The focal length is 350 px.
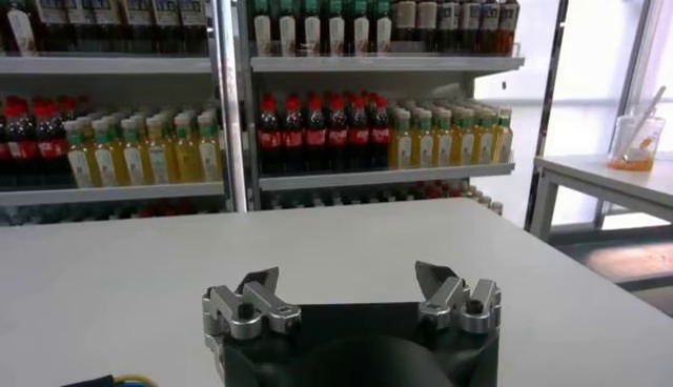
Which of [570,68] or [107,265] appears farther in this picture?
[570,68]

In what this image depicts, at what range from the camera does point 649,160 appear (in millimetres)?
903

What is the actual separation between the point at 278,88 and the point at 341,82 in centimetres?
25.0

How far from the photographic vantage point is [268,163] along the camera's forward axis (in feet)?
3.612

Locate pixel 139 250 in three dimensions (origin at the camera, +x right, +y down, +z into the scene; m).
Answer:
(-0.287, 0.075, 0.493)

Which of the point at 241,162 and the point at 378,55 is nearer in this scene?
the point at 241,162

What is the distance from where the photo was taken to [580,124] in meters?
1.988

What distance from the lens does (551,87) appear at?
3.500 ft

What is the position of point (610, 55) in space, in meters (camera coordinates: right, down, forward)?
(1.467, -0.776, 1.881)

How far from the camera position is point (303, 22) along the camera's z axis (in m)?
1.045

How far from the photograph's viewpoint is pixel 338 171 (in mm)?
1139

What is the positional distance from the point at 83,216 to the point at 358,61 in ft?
3.541

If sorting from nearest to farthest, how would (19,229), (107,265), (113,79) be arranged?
1. (107,265)
2. (19,229)
3. (113,79)

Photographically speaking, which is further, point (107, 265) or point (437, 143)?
point (437, 143)

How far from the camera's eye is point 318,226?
0.570 meters

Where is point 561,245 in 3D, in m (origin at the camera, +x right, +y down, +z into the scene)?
(1.376, 0.297, 2.164)

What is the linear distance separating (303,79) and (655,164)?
3.810 ft

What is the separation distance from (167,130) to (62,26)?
364 millimetres

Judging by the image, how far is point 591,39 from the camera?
1835 millimetres

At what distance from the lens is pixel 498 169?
121.2 cm

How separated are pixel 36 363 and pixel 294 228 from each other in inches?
13.22

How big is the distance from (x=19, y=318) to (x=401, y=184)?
1207 millimetres

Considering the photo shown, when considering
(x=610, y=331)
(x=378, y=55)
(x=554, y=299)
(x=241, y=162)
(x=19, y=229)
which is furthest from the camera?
(x=378, y=55)
